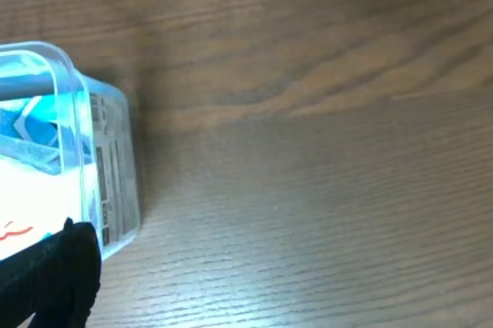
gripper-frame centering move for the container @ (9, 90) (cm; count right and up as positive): -19.4, -3.5
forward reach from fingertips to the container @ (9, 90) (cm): 17.9
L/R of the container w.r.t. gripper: left
